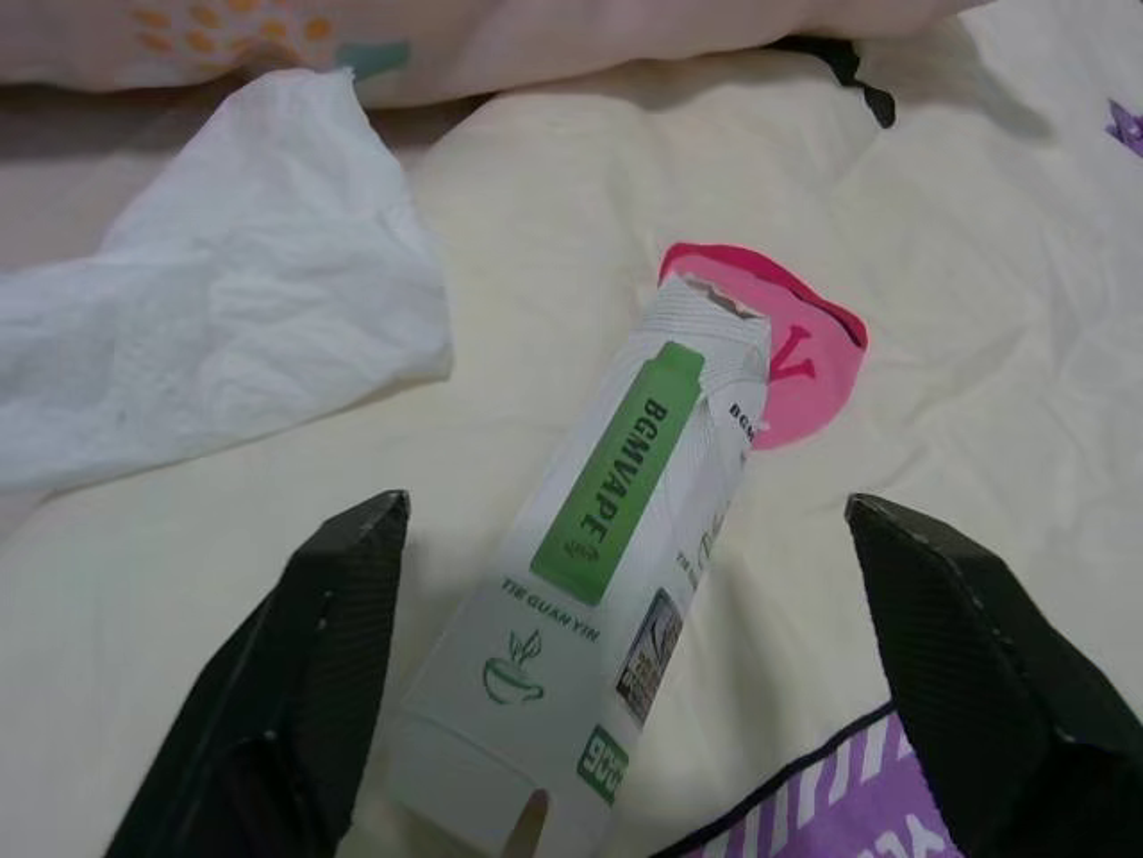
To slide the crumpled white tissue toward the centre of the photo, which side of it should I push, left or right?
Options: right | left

left

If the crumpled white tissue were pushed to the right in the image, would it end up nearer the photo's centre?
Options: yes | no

yes

